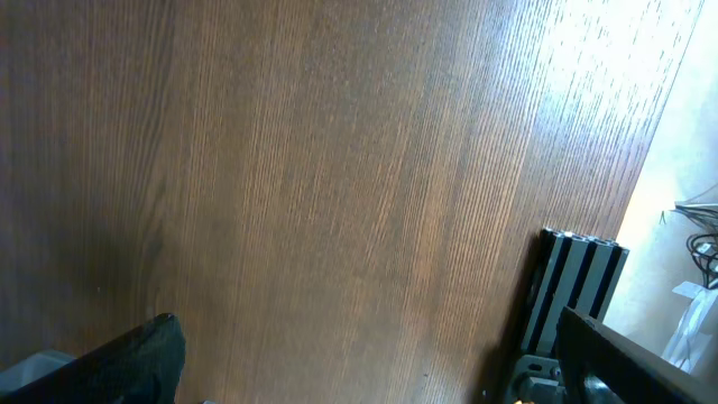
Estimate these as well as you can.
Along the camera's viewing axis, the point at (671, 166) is 28.7 centimeters out.
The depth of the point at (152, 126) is 29.9 centimeters.
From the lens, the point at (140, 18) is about 28.0 centimeters away.
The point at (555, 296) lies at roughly 29.7 centimeters from the camera.
